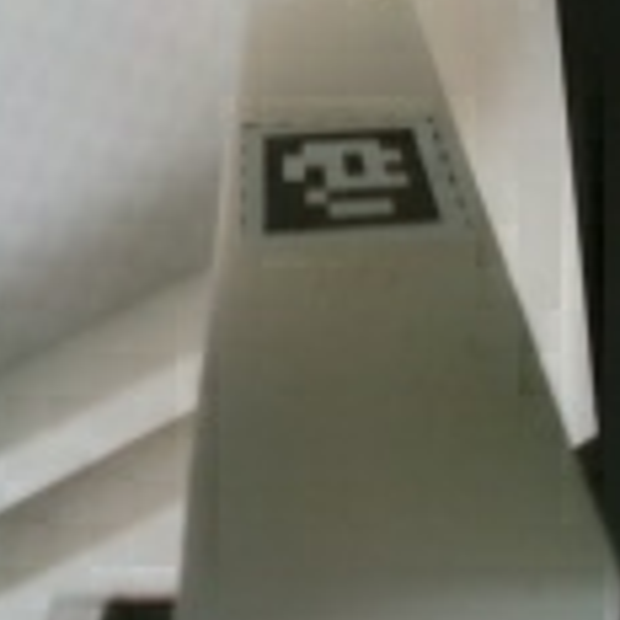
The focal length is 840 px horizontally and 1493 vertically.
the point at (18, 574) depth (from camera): 0.176 meters.
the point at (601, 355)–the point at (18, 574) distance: 0.136 meters.
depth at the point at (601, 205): 0.197 meters.
